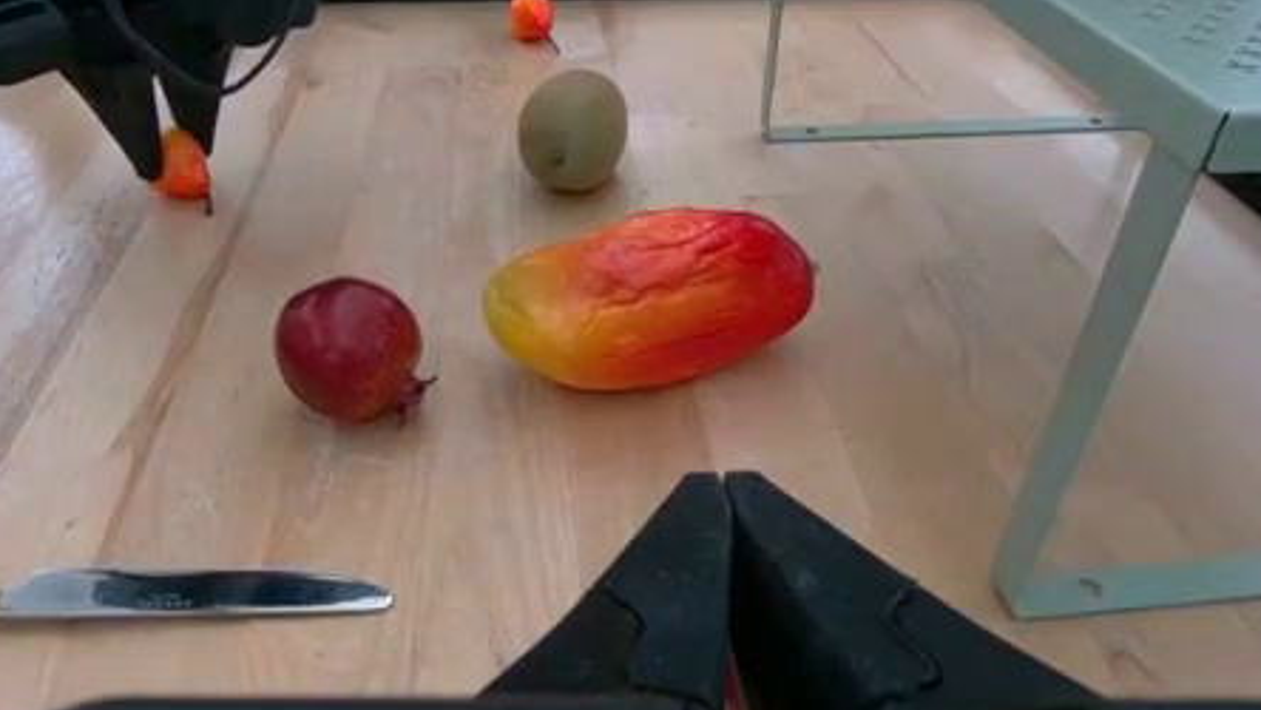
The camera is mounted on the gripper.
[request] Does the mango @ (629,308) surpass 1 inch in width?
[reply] yes
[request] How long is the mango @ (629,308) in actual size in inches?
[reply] 4.5 inches
